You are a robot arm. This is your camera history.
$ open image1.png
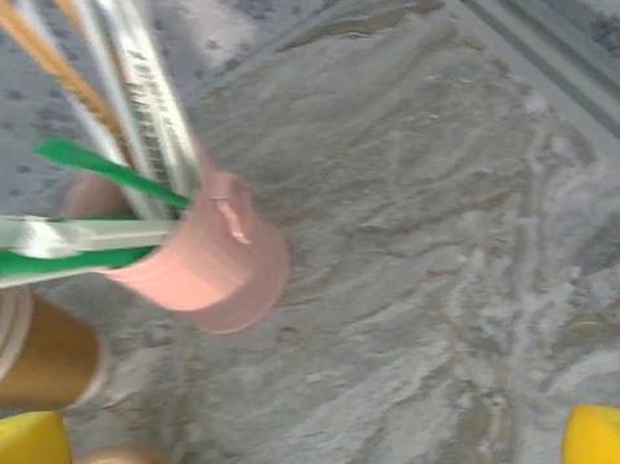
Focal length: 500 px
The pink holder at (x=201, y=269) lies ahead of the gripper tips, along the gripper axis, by 17.8 centimetres.
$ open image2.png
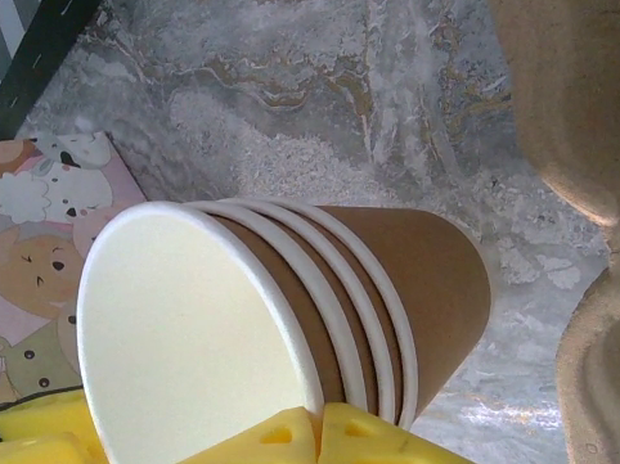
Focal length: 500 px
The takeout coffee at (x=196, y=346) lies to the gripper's left.
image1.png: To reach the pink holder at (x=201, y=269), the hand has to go left.
